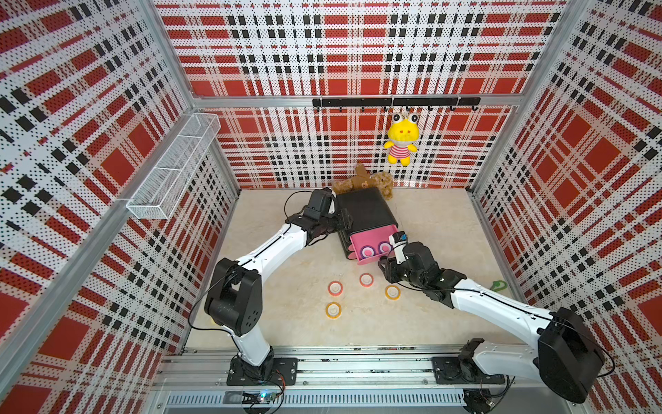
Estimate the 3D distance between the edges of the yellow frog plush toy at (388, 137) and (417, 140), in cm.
10.8
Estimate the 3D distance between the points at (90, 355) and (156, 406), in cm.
26.6
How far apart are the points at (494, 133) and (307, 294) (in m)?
0.986
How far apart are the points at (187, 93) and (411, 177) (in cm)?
98.6
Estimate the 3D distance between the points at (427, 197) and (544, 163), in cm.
47.8
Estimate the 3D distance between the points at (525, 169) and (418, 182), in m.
0.450
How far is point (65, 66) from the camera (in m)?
0.517
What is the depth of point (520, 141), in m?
0.969
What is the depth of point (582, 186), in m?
0.716
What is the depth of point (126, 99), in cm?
65.9
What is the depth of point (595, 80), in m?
0.676
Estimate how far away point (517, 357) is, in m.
0.522
